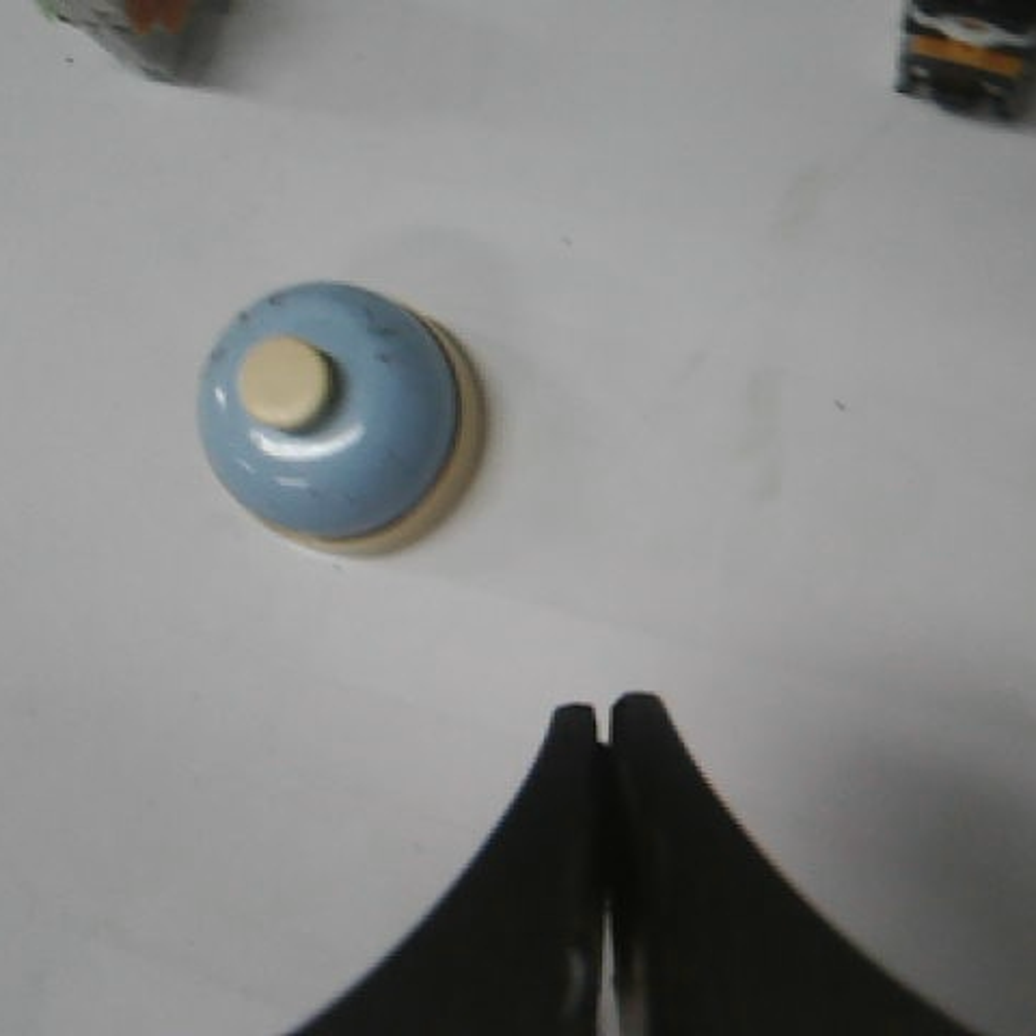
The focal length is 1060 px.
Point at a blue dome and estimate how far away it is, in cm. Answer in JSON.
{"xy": [337, 473], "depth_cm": 24.0}
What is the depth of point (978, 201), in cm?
26.4
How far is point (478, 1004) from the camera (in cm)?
6.3
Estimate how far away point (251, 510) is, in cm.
25.1
